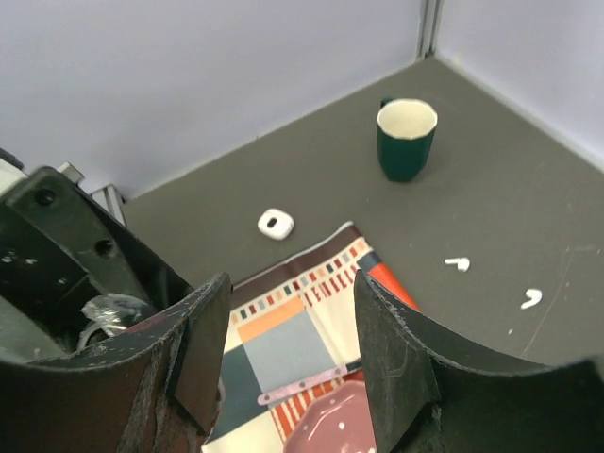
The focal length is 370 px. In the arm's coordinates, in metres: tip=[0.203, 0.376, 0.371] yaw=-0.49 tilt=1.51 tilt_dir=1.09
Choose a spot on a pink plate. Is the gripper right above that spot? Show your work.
Pink plate: at (334, 425)
Going straight down, the gripper lands at: (329, 422)
Error right in the picture ~ 0.006 m
Error up in the picture ~ -0.003 m
Picture right, in the arm's axes = (cos(yaw), sin(yaw)) = (cos(-0.49), sin(-0.49)) = (0.882, -0.471)
Picture up, in the arm's axes = (-sin(yaw), cos(yaw)) = (0.471, 0.882)
Move = error right * picture right + error up * picture up = 0.006 * (0.882, -0.471) + (-0.003) * (0.471, 0.882) = (0.004, -0.005) m
Goal = tip + move = (0.203, 0.376) + (0.004, -0.005) = (0.207, 0.371) m
Length of the move = sqrt(0.004**2 + (-0.005)**2) = 0.006 m
Lined up (within 0.02 m)? 0.006 < 0.02, so yes
